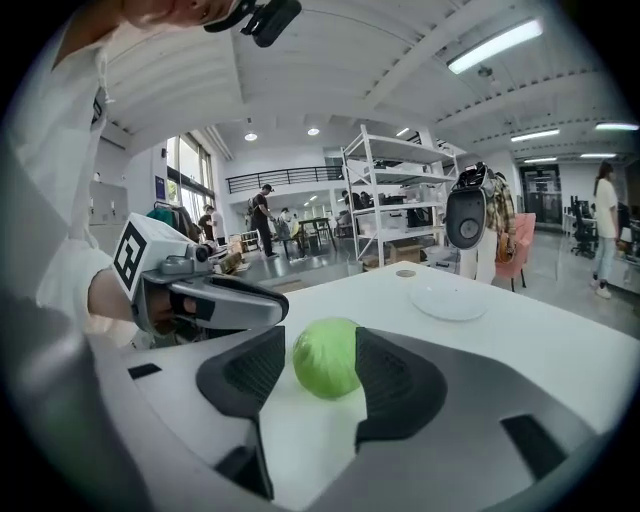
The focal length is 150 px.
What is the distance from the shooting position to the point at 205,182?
16.074 feet

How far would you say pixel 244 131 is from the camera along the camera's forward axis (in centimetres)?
503.1

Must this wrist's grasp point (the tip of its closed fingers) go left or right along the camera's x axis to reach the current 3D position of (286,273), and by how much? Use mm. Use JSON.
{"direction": "left", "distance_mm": 479}

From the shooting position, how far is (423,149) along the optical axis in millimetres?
1708

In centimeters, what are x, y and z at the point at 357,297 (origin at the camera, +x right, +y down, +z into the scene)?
(9.1, 10.1, 34.0)

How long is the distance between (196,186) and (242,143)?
3.731 meters

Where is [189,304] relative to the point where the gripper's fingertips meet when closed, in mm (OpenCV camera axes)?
(-109, -8, 1)

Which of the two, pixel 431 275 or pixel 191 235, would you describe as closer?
pixel 431 275

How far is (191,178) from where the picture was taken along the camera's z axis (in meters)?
3.629

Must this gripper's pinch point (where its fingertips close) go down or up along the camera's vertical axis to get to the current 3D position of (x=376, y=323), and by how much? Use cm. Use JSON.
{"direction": "down", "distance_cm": 6.7}

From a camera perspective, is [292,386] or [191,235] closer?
[292,386]

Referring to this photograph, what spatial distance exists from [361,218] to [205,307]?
2195mm

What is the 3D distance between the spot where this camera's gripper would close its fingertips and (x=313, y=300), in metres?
0.263

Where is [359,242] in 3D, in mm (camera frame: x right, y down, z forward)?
(655, -191, 2371)

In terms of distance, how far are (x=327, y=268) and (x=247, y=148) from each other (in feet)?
25.941

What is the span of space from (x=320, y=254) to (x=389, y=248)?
1.462m

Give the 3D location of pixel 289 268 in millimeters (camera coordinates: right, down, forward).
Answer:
(-486, 236, 2499)

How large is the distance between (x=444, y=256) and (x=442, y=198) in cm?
92.9

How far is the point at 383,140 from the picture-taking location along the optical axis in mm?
1502

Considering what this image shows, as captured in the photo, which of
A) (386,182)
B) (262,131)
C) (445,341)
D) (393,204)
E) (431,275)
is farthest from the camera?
(262,131)

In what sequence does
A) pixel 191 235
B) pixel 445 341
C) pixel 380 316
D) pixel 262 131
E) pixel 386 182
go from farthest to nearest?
pixel 262 131 > pixel 191 235 > pixel 386 182 > pixel 380 316 > pixel 445 341

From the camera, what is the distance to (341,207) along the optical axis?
825.3 cm

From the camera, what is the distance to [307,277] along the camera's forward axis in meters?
2.188

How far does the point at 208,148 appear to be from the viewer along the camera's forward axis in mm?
4602

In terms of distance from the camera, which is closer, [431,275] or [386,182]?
[431,275]

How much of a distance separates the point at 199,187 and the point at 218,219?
2210mm

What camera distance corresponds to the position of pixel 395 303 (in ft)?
0.935
